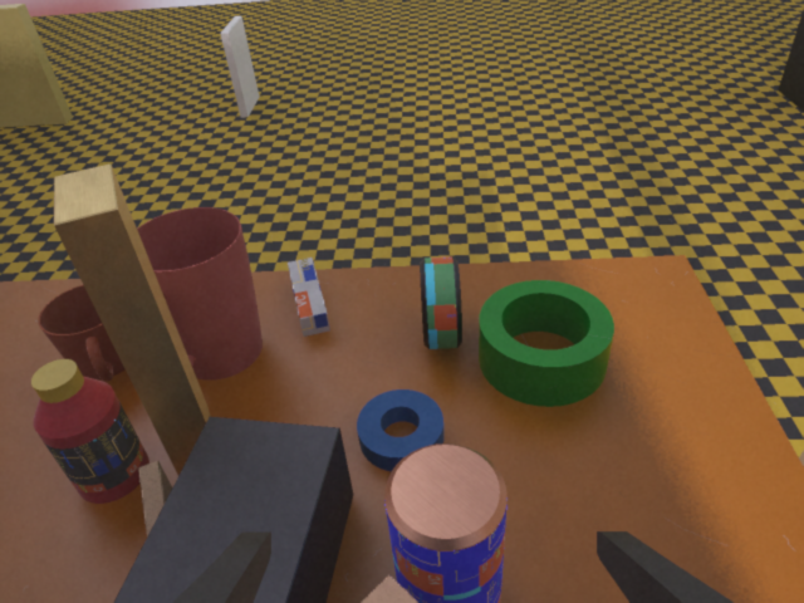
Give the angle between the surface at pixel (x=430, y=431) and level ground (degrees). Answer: About 0 deg.
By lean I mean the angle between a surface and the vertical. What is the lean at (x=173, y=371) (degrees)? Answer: About 0 deg.
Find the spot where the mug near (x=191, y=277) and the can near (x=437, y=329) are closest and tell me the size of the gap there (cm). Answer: About 15 cm.
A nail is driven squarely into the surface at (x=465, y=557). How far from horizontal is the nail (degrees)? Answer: About 0 deg.
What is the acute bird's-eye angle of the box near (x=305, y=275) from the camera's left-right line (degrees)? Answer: About 75 deg.
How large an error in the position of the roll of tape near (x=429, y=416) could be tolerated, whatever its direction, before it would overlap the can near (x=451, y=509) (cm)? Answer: About 7 cm.
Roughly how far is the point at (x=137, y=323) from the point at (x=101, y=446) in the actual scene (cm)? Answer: About 11 cm.
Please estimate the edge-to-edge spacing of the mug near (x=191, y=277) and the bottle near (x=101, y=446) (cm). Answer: About 4 cm.
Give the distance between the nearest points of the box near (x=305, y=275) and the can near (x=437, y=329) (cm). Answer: About 9 cm.
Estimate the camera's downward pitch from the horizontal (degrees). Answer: About 39 deg.
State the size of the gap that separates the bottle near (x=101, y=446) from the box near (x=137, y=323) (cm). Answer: About 2 cm.
